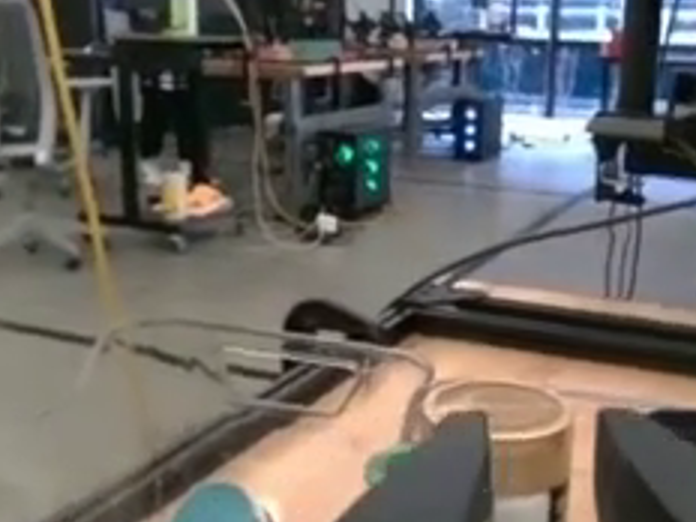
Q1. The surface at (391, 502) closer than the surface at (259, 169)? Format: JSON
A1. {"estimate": true}

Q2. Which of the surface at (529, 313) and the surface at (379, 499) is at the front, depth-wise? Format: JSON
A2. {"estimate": "surface at (379, 499)"}

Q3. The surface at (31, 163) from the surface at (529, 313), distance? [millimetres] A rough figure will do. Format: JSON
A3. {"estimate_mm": 3670}

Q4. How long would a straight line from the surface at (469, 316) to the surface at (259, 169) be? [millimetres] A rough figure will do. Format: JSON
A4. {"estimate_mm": 4094}

